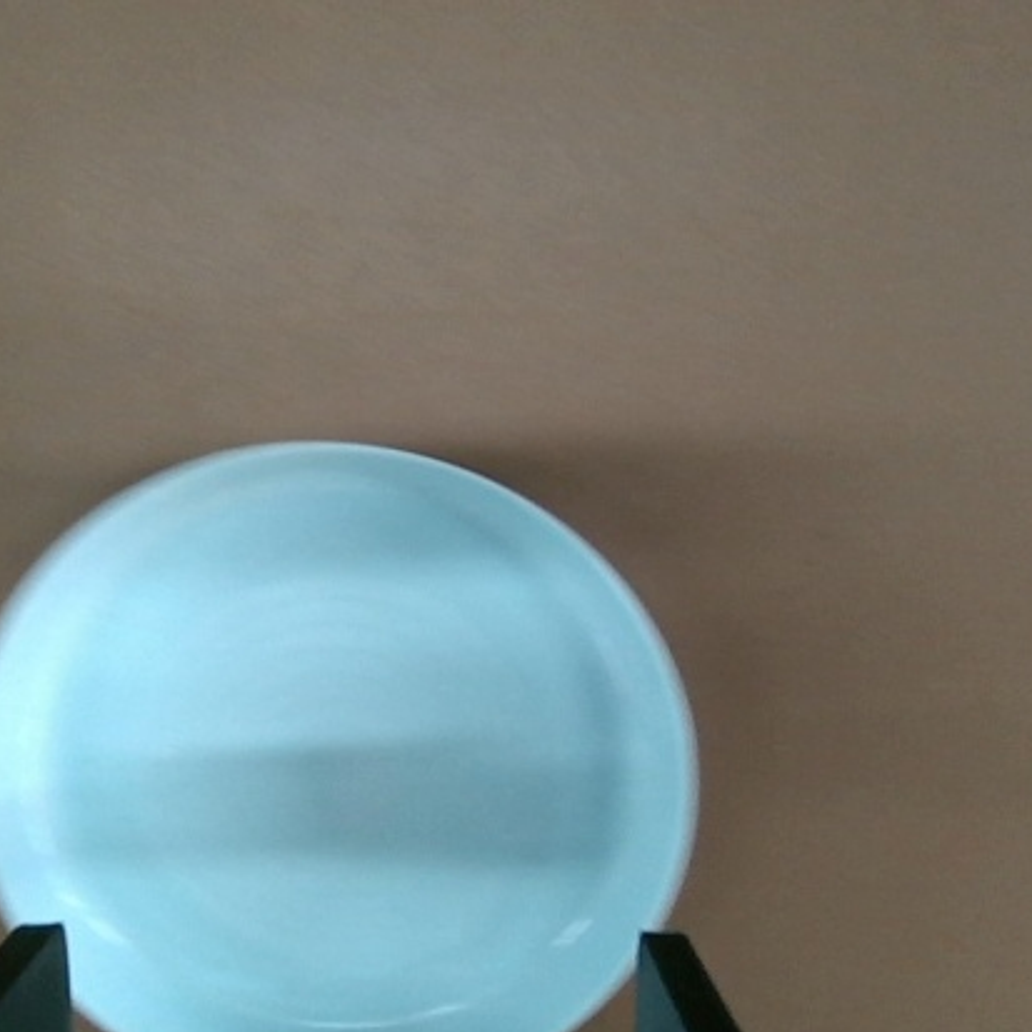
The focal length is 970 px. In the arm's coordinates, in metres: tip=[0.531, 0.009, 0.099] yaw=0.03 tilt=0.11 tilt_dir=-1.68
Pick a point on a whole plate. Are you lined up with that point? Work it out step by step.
Whole plate: at (333, 775)
Spot straight below the gripper: (387, 742)
Offset right in the picture ≈ -0.014 m
Offset up in the picture ≈ -0.010 m
Picture right, in the arm's axes = (cos(yaw), sin(yaw)) = (cos(0.03), sin(0.03)) = (1.000, 0.030)
Picture up, in the arm's axes = (-sin(yaw), cos(yaw)) = (-0.030, 1.000)
Move = offset right · picture right + offset up · picture up = -0.014 · (1.000, 0.030) + (-0.010) · (-0.030, 1.000) = (-0.014, -0.010) m
Target = tip + move = (0.531, 0.009) + (-0.014, -0.010) = (0.517, -0.001) m
Distance to move = √((-0.014)² + (-0.010)²) = 0.017 m
Lined up (within 0.02 m)? 0.017 < 0.02, so yes
